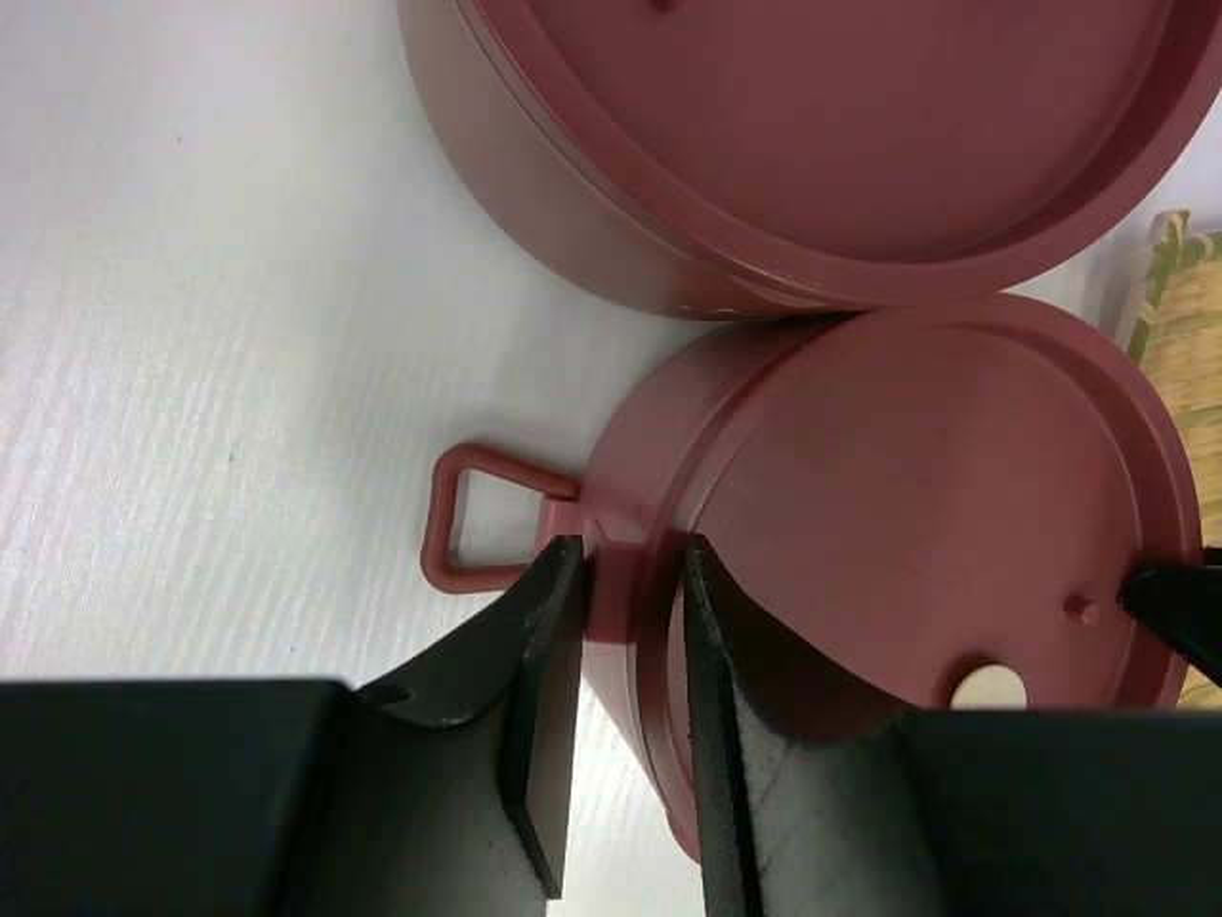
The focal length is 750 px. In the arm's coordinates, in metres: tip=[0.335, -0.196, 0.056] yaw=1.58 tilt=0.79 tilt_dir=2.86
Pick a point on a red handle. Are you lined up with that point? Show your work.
Red handle: at (447, 574)
Spot straight below the gripper: (625, 555)
Gap right in the image ≈ -0.033 m
Gap up in the image ≈ -0.014 m
Image right, in the arm's axes = (cos(yaw), sin(yaw)) = (cos(1.58), sin(1.58)) = (-0.009, 1.000)
Image up, in the arm's axes = (-sin(yaw), cos(yaw)) = (-1.000, -0.009)
Move = gap right × image right + gap up × image up = -0.033 × (-0.009, 1.000) + (-0.014) × (-1.000, -0.009) = (0.014, -0.033) m
New position = tip + move = (0.335, -0.196) + (0.014, -0.033) = (0.349, -0.229) m
Length of the move = √(0.014² + (-0.033)²) = 0.036 m
Lined up (within 0.02 m)? 0.036 ≥ 0.02, so no
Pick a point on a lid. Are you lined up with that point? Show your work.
Lid: at (927, 151)
Spot straight below the gripper: (625, 555)
Gap right in the image ≈ 0.044 m
Gap up in the image ≈ 0.073 m
Image right, in the arm's axes = (cos(yaw), sin(yaw)) = (cos(1.58), sin(1.58)) = (-0.009, 1.000)
Image up, in the arm's axes = (-sin(yaw), cos(yaw)) = (-1.000, -0.009)
Move = gap right × image right + gap up × image up = 0.044 × (-0.009, 1.000) + 0.073 × (-1.000, -0.009) = (-0.073, 0.043) m
New position = tip + move = (0.335, -0.196) + (-0.073, 0.043) = (0.262, -0.153) m
Length of the move = √((-0.073)² + 0.043²) = 0.085 m
Lined up (within 0.02 m)? 0.085 ≥ 0.02, so no
